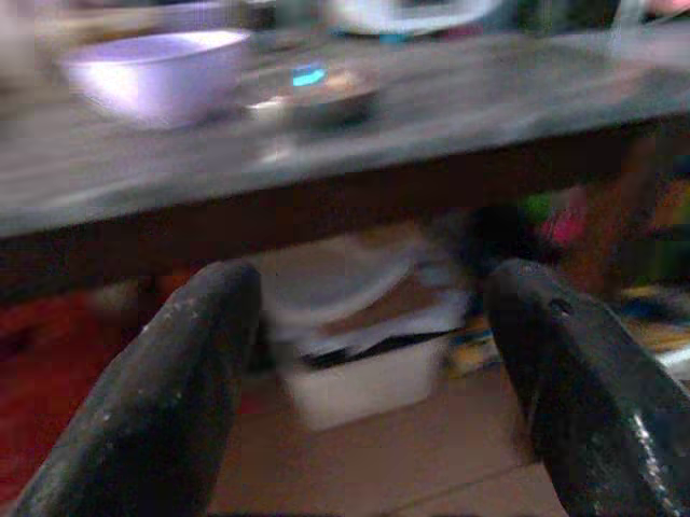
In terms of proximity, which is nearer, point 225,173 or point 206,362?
point 206,362

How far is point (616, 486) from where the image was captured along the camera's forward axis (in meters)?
0.058

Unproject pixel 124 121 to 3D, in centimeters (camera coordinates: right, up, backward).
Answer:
(-19.5, 12.1, -37.9)

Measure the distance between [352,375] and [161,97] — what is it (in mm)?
602

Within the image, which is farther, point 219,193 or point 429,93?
point 429,93

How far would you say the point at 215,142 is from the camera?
33.7 cm

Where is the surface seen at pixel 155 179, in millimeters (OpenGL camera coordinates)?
(-128, 53, -291)

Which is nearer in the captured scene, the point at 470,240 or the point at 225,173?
the point at 225,173

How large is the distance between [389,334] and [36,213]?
602 mm

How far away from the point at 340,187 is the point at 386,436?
25.97 inches

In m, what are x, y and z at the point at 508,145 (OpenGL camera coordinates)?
(0.136, 0.096, -0.368)

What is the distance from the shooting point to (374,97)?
1.206 feet

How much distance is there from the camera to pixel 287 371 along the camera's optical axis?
2.514ft

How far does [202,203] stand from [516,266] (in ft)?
0.865

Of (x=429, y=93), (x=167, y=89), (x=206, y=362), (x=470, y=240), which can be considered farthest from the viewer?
(x=470, y=240)

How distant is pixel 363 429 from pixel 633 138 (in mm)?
688

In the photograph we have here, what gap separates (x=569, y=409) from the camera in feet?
0.217

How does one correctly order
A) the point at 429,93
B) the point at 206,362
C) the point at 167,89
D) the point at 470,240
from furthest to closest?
1. the point at 470,240
2. the point at 429,93
3. the point at 167,89
4. the point at 206,362

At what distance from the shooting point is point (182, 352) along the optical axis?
0.063 m

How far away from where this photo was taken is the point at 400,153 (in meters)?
0.334

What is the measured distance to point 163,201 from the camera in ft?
0.981

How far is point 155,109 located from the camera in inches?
14.18

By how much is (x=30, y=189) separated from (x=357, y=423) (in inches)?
29.31
